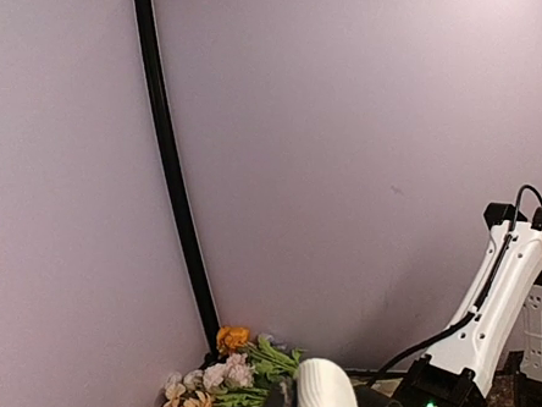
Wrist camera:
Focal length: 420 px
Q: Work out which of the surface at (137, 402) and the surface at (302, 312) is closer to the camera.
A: The surface at (137, 402), by the look of it.
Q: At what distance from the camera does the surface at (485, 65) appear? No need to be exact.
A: Looks like 64 cm.
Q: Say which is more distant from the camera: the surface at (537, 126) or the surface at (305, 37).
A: the surface at (305, 37)
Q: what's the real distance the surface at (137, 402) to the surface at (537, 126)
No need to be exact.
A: I'd say 97 cm.
